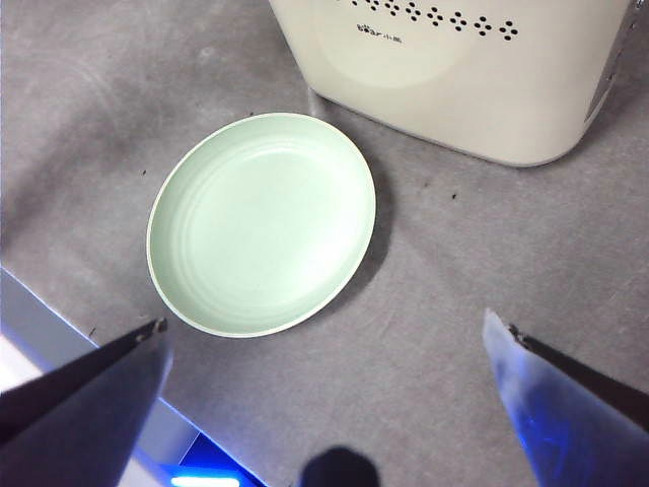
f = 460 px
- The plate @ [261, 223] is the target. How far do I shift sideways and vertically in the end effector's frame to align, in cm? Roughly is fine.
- left 6 cm; down 5 cm
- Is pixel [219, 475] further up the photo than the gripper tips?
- no
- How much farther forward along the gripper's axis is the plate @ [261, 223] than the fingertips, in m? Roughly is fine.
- 0.25 m
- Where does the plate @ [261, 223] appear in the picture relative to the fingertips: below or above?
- above
